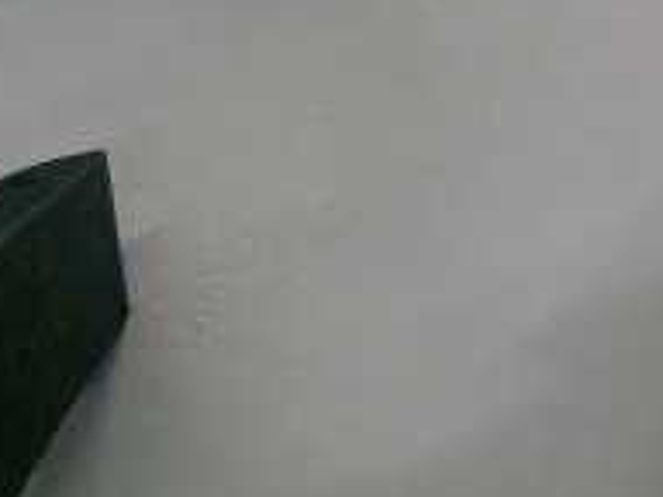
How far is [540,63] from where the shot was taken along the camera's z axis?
0.368ft

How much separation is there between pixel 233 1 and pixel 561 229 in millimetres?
63

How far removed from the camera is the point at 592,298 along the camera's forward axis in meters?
0.098

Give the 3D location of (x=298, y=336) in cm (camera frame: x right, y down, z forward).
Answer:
(-0.4, 1.1, 9.9)

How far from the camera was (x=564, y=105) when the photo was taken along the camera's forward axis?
0.109 metres

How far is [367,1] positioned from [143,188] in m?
0.046

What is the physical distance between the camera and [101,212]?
8.6 cm

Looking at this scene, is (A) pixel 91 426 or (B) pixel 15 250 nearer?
(B) pixel 15 250

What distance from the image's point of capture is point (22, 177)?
0.272 feet

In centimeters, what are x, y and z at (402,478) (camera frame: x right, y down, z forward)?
(0.9, 2.8, 9.1)

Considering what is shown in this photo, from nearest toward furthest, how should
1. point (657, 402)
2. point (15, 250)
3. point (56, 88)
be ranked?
point (15, 250) < point (657, 402) < point (56, 88)

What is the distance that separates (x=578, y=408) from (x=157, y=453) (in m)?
0.052

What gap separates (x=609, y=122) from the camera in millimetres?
108

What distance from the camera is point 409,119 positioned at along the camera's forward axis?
0.360 ft

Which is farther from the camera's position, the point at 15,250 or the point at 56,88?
the point at 56,88

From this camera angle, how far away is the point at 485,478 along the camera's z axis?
9.1 cm

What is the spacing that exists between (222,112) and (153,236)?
2.1cm

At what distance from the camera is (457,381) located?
95 millimetres

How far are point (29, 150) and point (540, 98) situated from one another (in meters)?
0.075

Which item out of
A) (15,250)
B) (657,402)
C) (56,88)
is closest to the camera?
(15,250)

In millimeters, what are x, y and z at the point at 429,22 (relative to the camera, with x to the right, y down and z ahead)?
(16, -36, 116)

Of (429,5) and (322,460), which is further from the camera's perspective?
(429,5)

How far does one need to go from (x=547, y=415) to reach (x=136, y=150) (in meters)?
0.068
